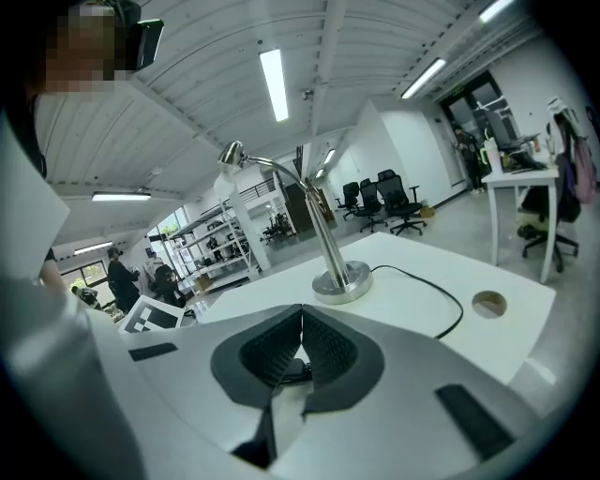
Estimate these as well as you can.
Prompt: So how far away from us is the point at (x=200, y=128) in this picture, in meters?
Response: 1.632 m

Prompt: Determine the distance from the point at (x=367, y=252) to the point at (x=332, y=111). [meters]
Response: 3.574 m

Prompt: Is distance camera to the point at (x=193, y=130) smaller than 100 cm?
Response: no

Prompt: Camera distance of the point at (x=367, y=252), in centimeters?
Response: 45.6 cm

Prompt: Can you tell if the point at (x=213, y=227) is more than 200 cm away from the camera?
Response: yes

